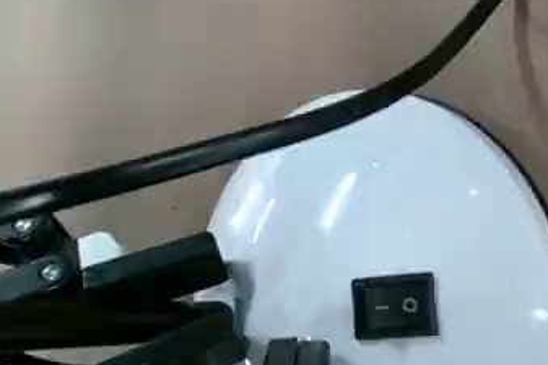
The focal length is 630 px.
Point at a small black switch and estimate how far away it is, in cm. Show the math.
Location: (397, 305)
Edge pixels: (392, 276), (397, 338)
Apparent size = √((397 - 392)² + (338 - 276)²) = 62 px
Real size ≈ 1.6 cm
Distance from the camera = focal length · real size / apparent size = 630 · 1.6 / 62 = 16.3 cm
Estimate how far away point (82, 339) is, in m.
0.158
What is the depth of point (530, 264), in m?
0.154
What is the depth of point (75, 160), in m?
0.332
